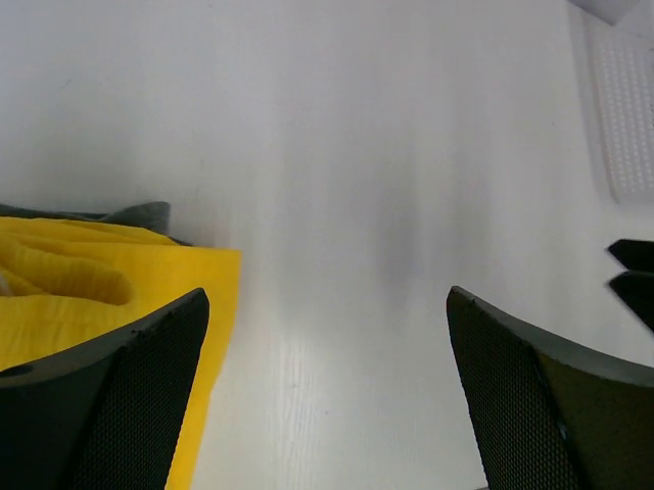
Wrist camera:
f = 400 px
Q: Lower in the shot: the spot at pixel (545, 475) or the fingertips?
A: The spot at pixel (545, 475).
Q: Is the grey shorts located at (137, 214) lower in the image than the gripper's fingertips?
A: No.
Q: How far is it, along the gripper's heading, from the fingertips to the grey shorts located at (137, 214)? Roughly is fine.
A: ~13 centimeters.
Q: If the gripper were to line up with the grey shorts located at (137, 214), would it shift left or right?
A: Left.
